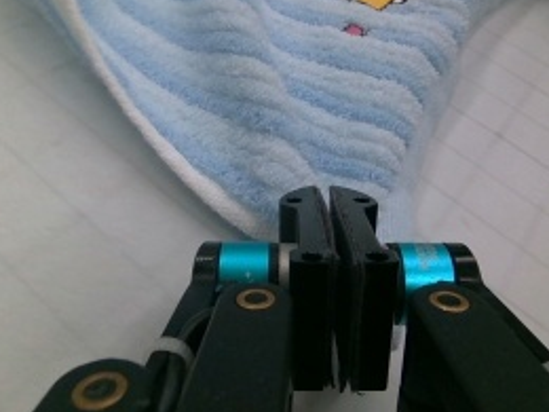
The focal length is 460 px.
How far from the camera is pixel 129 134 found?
0.130 m

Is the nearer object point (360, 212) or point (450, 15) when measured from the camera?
point (360, 212)

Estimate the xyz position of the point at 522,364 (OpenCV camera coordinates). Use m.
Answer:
(0.032, 0.020, 0.058)

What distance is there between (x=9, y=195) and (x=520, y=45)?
20.7 cm

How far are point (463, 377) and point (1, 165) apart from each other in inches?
4.71

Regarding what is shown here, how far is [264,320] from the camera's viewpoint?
6.6 centimetres

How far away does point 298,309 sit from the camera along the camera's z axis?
7.8 cm

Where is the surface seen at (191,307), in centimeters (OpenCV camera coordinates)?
(-1.4, 1.7, 7.7)

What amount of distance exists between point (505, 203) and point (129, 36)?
13.0 centimetres

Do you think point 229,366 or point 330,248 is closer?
point 229,366

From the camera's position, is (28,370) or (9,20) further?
(9,20)

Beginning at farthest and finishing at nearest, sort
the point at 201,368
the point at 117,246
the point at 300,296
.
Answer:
the point at 117,246
the point at 300,296
the point at 201,368

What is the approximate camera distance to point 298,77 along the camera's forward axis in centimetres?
14.6

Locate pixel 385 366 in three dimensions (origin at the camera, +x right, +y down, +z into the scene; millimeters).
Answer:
(19, 28, 78)

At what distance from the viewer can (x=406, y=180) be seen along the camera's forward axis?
0.418 feet

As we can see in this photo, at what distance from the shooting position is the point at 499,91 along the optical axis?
0.178 meters

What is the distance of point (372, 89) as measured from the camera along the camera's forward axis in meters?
0.141

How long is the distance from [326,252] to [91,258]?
6.3 centimetres

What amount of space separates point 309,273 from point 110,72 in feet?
0.292

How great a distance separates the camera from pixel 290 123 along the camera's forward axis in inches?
4.84

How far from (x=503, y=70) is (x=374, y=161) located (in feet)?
0.336

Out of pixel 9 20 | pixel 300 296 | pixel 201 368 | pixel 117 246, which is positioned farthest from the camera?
pixel 9 20

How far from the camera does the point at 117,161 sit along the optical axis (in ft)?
0.422
